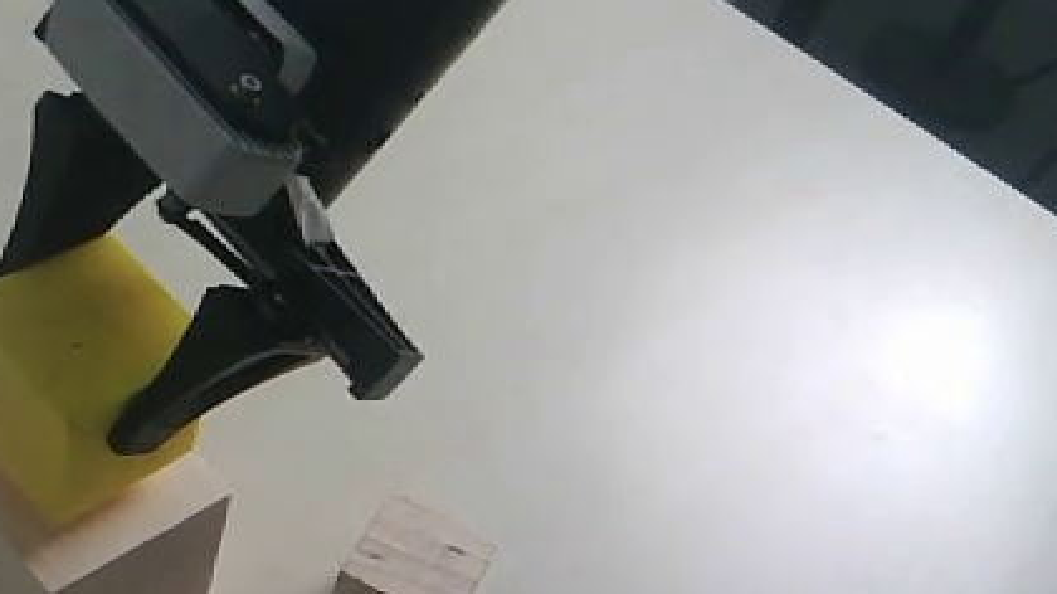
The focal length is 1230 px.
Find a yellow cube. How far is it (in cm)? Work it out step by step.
Position in the image: (59, 343)
Edge pixels: (17, 274), (140, 476)
Span in the image = sqrt((140 - 17)**2 + (476 - 274)**2) = 237 px
Physical span ~ 7.5 cm
Distance from the camera = focal length * physical span / span in the image = 1230 * 7.5 / 237 = 38.9 cm
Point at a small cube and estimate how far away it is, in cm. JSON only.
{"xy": [411, 577], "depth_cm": 48.0}
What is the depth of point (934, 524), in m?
0.639
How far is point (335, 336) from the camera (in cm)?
35.3
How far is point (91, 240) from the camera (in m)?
0.409
